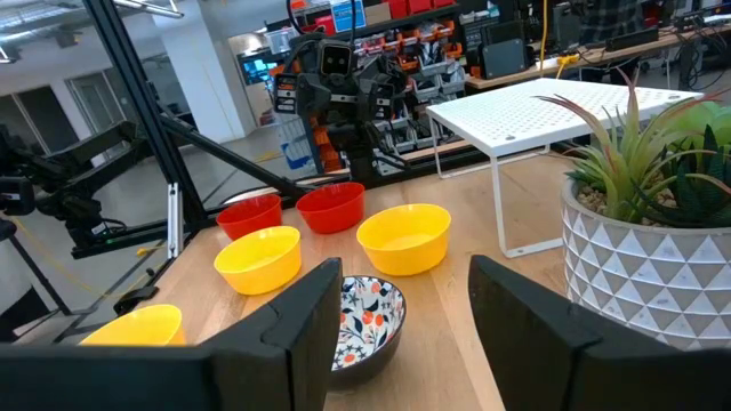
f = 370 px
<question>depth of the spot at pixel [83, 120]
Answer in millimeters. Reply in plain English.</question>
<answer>Somewhere near 4097 millimetres.</answer>
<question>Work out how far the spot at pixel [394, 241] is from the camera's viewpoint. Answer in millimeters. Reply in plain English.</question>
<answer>Its depth is about 516 millimetres.</answer>
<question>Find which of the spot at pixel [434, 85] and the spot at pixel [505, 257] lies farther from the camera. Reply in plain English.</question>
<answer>The spot at pixel [434, 85] is further away.</answer>
